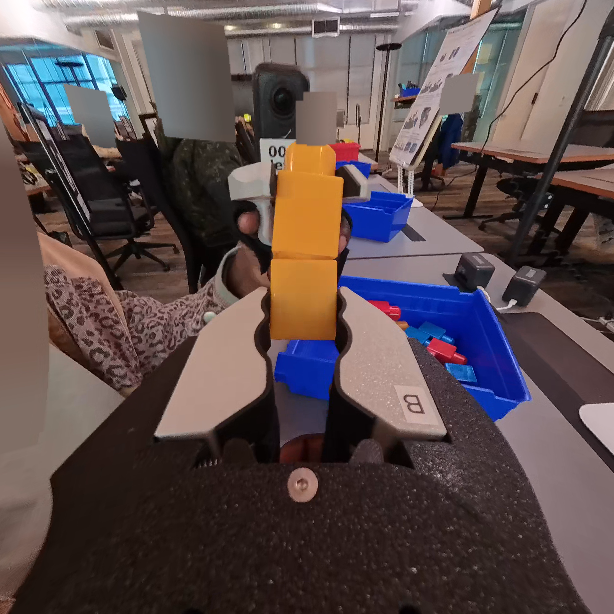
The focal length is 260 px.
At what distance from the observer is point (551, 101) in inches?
164.32

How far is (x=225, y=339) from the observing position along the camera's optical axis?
91 mm

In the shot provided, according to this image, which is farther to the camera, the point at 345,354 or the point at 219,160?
the point at 219,160

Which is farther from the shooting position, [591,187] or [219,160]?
[591,187]

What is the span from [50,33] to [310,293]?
727.4 centimetres

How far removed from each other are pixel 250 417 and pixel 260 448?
0.26m

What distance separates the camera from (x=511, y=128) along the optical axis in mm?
4780

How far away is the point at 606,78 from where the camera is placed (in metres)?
3.69

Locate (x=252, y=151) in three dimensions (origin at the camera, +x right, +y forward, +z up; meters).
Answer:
(-0.270, 1.284, 0.774)

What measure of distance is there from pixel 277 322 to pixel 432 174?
5280 mm

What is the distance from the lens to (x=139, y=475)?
0.05 metres

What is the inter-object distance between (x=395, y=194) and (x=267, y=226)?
0.89 metres

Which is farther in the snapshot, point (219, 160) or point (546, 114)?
point (546, 114)

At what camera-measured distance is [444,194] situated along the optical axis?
3871 mm

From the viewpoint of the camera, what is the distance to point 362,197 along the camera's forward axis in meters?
0.12

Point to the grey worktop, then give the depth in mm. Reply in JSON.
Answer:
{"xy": [564, 498], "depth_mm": 281}

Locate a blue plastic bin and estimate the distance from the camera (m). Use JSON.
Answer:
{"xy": [491, 332], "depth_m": 0.362}

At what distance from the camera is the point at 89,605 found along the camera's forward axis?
0.04m

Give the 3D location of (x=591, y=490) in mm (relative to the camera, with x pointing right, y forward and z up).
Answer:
(317, 287, -204)
